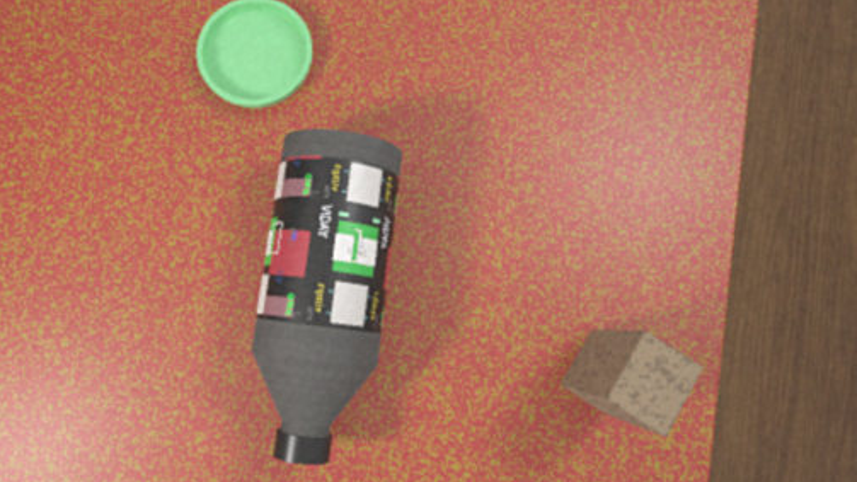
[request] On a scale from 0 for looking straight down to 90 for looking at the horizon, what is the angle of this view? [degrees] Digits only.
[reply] 8
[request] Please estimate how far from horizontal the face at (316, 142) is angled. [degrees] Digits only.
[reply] 21
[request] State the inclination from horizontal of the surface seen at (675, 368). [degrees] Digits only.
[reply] 0
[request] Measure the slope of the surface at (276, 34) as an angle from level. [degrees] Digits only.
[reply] 0
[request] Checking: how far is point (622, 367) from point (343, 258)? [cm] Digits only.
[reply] 14.5
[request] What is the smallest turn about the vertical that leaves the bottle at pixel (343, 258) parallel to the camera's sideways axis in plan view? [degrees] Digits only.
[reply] 84
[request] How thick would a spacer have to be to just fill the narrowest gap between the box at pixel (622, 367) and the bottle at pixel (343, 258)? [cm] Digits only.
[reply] 10.8
